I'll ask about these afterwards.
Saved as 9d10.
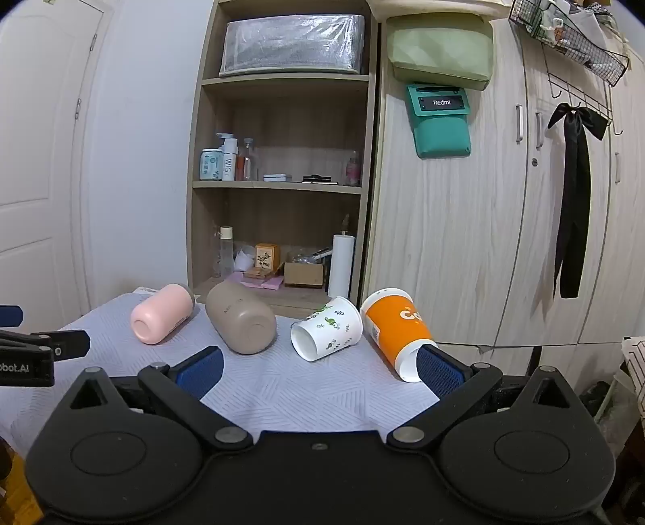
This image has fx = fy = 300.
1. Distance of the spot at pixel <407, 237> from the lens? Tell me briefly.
26.6 in or so.
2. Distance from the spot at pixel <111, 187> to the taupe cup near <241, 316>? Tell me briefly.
I get 50.1 in.
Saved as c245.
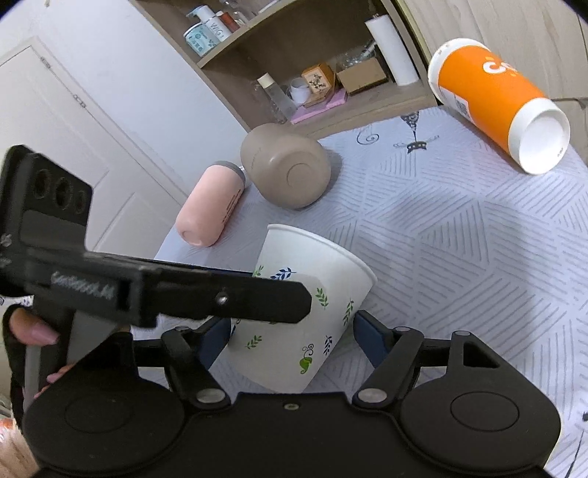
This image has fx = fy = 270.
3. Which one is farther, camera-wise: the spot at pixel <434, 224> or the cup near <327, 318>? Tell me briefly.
The spot at pixel <434, 224>, it's more distant.
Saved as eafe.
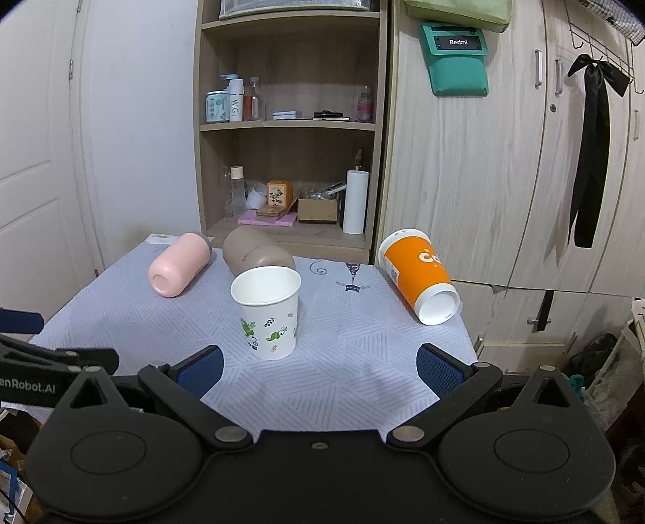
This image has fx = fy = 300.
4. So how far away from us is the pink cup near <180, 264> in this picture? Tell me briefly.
Its depth is about 15.2 in.
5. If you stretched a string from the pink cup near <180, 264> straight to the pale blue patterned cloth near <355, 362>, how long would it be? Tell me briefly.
About 10.5 in.
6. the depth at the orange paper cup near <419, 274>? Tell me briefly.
It's about 14.7 in away.
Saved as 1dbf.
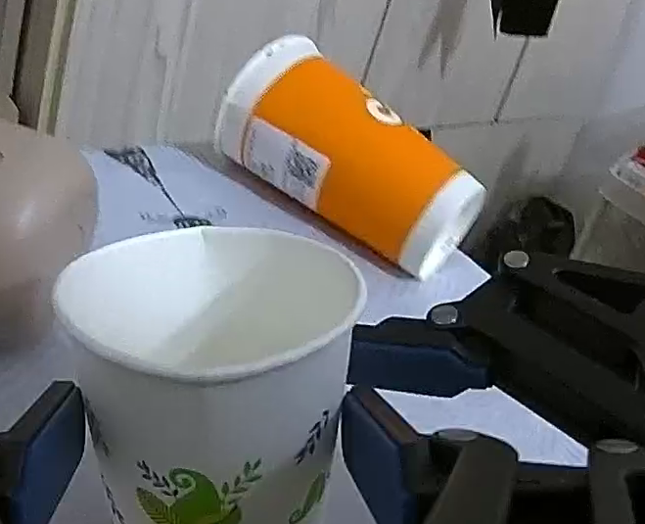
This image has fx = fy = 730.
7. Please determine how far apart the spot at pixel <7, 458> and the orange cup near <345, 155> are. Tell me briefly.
Estimated: 11.4 in.
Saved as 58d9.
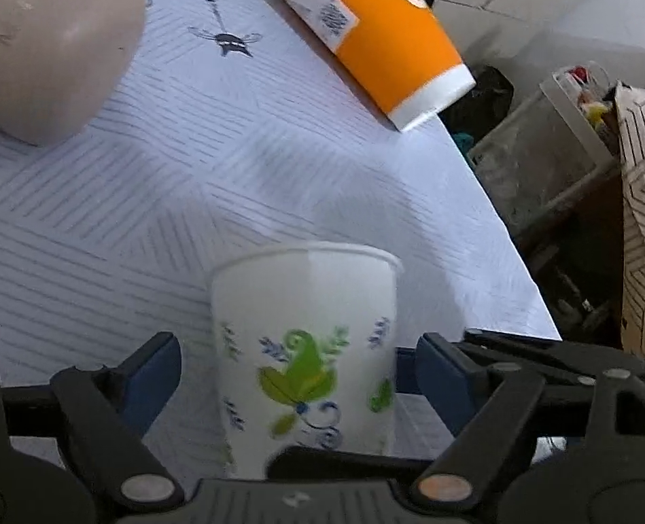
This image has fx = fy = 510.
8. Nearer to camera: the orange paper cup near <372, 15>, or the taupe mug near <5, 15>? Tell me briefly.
The nearer one is the taupe mug.
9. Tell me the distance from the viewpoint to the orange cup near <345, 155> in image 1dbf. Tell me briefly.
Estimated at 14.6 in.
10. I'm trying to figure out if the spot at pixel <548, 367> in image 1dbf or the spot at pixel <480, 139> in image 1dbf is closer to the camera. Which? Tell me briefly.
The spot at pixel <548, 367> in image 1dbf is closest.
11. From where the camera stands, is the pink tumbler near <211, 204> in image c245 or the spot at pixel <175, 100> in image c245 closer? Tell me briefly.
It's the pink tumbler near <211, 204> in image c245.
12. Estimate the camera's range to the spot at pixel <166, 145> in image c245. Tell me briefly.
49.6 in from the camera.
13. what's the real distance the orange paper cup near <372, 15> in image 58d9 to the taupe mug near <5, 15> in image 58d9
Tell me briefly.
I'd say 8.4 in.
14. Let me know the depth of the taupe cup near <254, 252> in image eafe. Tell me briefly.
About 14.7 in.
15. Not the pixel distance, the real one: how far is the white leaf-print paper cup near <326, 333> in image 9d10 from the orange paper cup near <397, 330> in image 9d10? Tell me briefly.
Close to 3.6 in.
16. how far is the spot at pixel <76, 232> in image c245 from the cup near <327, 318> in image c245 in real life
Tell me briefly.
7.2 in
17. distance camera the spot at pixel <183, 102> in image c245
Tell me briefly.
The camera is 40.5 in from the spot at pixel <183, 102> in image c245.
